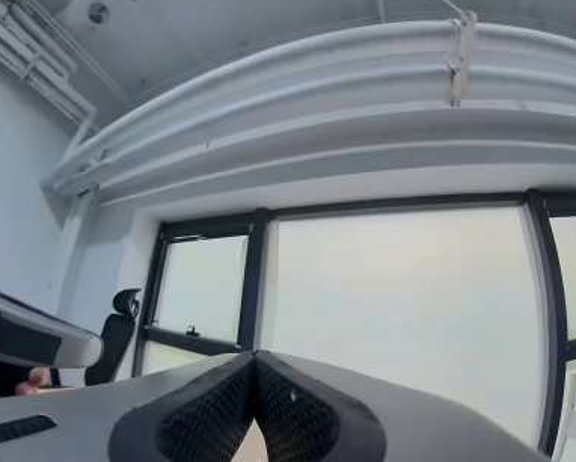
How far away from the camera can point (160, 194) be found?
1.481m

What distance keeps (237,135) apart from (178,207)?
26.42 inches

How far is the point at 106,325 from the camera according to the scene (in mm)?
1095

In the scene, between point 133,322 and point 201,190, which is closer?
point 133,322

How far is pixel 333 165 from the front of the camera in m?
1.134

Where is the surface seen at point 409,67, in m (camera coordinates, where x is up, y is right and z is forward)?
(0.662, 0.513, 0.786)

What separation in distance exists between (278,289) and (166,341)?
880 millimetres

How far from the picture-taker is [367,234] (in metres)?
1.301

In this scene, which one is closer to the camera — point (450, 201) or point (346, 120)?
point (346, 120)

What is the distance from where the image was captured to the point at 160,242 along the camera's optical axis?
163.8 centimetres

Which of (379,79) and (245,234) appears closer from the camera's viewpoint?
(379,79)

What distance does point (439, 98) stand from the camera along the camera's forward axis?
854 millimetres

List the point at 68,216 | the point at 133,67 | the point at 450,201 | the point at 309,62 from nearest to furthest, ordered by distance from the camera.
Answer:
the point at 309,62 → the point at 450,201 → the point at 68,216 → the point at 133,67

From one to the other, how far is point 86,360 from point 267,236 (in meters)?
1.321

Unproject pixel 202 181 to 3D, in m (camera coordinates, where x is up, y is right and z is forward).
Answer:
(0.323, -0.542, 1.380)

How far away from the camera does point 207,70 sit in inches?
69.65

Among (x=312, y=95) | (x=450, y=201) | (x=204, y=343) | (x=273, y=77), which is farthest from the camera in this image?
(x=204, y=343)

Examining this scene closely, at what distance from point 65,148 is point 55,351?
2.777 m

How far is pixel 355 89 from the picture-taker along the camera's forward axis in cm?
87.2

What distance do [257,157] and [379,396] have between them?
1351mm

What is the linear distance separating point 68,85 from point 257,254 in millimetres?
2291

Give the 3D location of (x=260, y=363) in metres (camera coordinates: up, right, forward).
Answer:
(-0.060, -0.011, 0.094)

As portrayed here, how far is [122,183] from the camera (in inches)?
63.12
